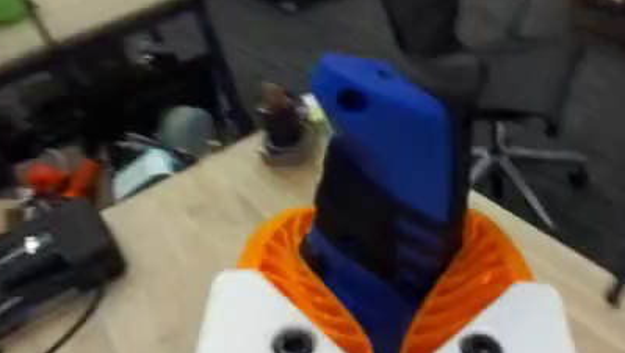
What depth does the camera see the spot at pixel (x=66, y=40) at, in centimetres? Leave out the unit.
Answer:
232.3
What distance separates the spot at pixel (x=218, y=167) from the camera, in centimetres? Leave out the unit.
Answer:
113.1
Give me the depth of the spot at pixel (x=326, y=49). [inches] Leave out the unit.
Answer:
151.8
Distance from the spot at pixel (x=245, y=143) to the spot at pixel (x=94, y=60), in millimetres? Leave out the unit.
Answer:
2013
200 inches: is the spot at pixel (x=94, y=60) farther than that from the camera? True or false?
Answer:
False.
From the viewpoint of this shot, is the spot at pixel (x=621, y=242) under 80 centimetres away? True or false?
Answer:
False.
